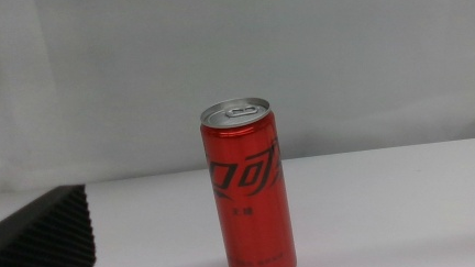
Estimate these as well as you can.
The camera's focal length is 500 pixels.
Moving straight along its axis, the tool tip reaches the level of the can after 21.1 centimeters.
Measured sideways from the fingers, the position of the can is 2.7 centimeters to the left.
